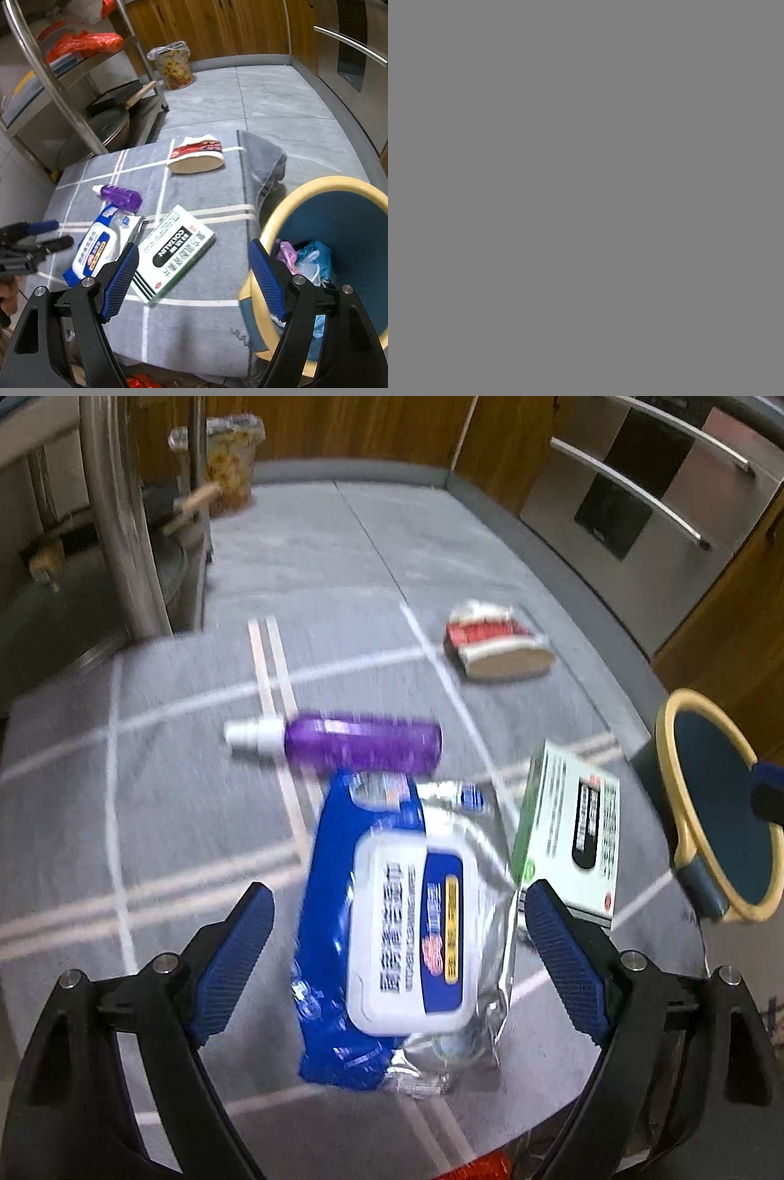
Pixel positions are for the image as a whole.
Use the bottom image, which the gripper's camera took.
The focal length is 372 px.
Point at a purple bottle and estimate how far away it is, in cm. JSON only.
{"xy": [357, 742], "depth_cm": 20.3}
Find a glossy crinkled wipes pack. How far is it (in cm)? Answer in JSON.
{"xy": [400, 927], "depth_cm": 15.7}
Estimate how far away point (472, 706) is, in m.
0.264
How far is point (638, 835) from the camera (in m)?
0.242
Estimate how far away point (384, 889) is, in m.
0.163
